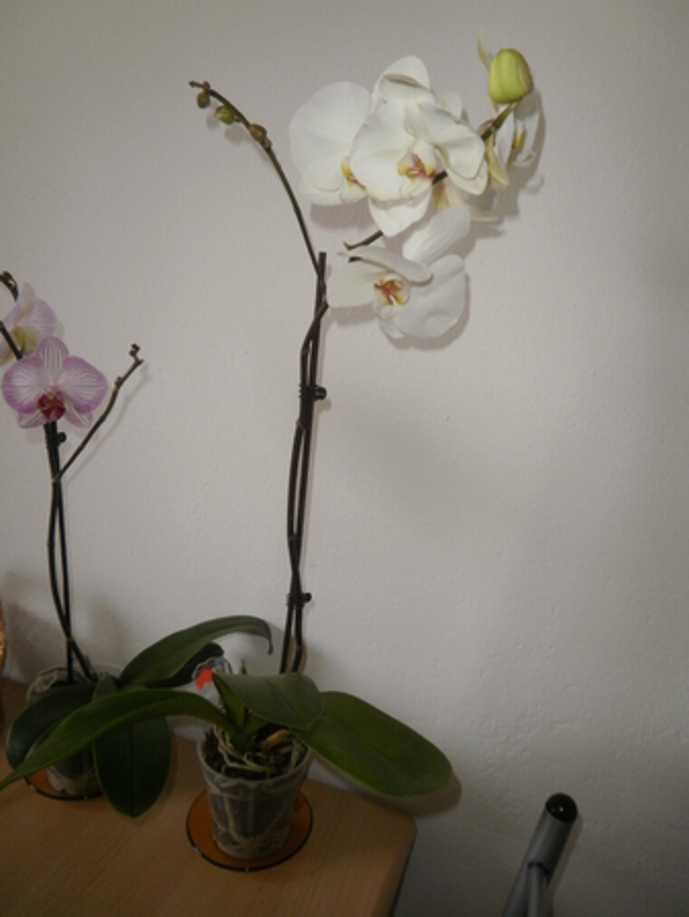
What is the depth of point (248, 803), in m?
0.664
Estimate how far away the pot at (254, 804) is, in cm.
72.4
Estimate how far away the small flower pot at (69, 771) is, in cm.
81.5
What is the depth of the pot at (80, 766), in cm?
81.5
